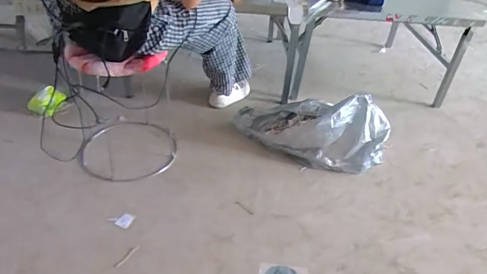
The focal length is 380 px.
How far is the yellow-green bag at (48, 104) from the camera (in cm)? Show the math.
Endpoints: (35, 113), (58, 90)
Actual size ≈ 13.7 cm
Size in the image = √((58 - 35)² + (113 - 90)²) = 33 px
Distance from the camera = focal length · actual size / size in the image = 380 · 13.7 / 33 = 157.8 cm
